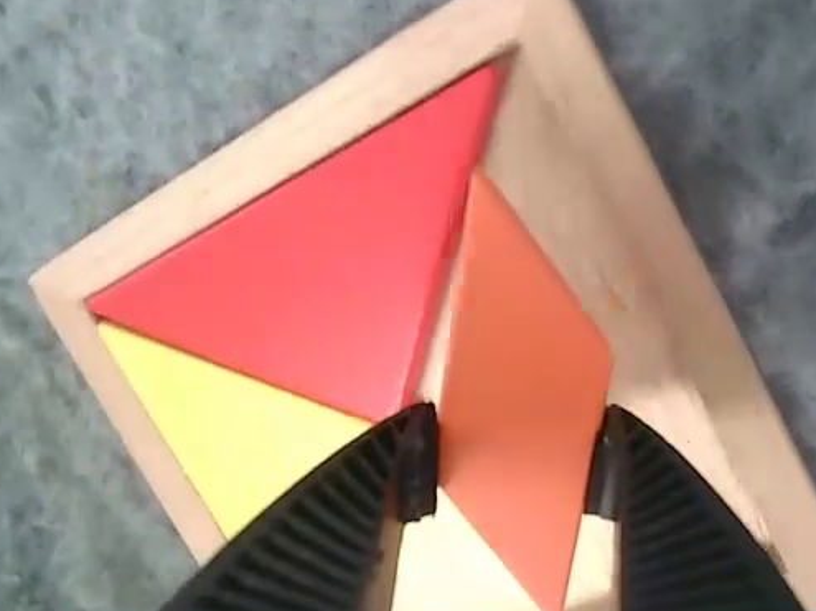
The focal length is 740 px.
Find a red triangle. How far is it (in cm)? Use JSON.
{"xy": [323, 269], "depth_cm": 13.6}
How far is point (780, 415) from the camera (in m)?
0.133
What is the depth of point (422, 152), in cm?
12.7
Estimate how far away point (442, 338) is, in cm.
14.1
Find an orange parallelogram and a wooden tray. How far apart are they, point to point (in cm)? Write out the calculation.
Orange parallelogram: at (520, 386), depth ≈ 11.3 cm
Wooden tray: at (290, 155), depth ≈ 13.3 cm
Gap in the image plane ≈ 5.7 cm
Depth gap = 13.3 − 11.3 = 2.0 cm
Distance = √(gap in the image plane² + depth gap²) = √(5.7² + 2.0²) = 6.0 cm
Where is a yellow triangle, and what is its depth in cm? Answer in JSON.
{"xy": [225, 412], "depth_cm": 14.9}
